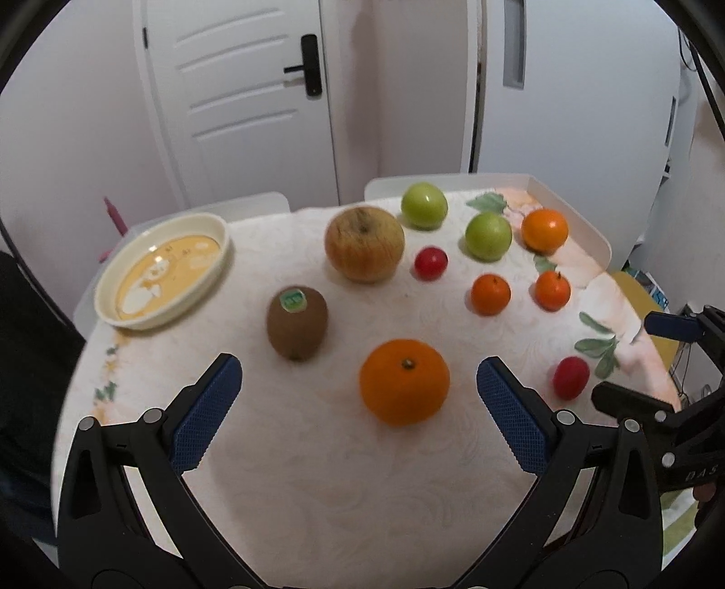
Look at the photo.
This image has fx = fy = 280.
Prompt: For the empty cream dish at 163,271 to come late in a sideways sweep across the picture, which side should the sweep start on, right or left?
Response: Right.

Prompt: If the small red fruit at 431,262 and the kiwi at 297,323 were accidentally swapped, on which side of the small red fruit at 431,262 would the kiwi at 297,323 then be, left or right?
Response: Right.

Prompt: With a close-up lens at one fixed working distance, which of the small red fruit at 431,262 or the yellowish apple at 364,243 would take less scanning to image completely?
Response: The small red fruit.

